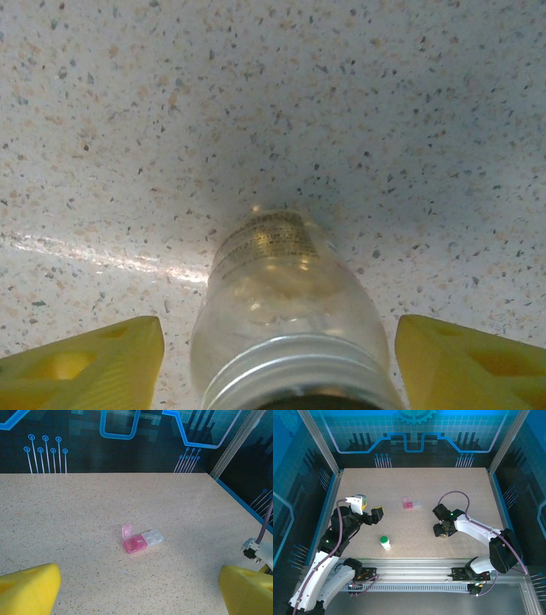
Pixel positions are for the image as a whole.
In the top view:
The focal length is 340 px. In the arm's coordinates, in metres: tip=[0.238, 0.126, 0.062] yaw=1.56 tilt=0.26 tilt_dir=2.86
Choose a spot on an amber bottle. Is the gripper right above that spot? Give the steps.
Amber bottle: pixel (277, 282)
Going straight down, the gripper lands at: (269, 265)
Gap right in the picture ≈ 0.000 m
Gap up in the picture ≈ 0.016 m, after correcting for the viewing angle (in raw pixels, the point is below the landing spot)
Picture right, in the arm's axes = (cos(yaw), sin(yaw)) = (cos(1.56), sin(1.56)) = (0.011, 1.000)
Picture up, in the arm's axes = (-sin(yaw), cos(yaw)) = (-1.000, 0.011)
Move = gap right × picture right + gap up × picture up = 0.000 × (0.011, 1.000) + 0.016 × (-1.000, 0.011) = (-0.016, 0.000) m
Goal = tip + move = (0.238, 0.126) + (-0.016, 0.000) = (0.222, 0.126) m
Distance to move = √((-0.016)² + 0.000²) = 0.016 m
Lined up (within 0.02 m)? 0.016 < 0.02, so yes
